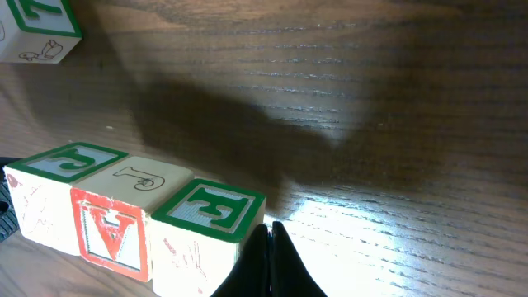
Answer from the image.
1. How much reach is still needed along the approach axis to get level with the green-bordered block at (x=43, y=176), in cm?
1.0 centimeters
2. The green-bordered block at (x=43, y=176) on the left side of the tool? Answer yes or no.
yes
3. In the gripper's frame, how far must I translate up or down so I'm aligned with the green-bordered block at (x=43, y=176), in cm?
2.2 centimeters up
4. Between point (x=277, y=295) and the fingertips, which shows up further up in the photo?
the fingertips
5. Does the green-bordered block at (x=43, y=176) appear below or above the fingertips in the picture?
above
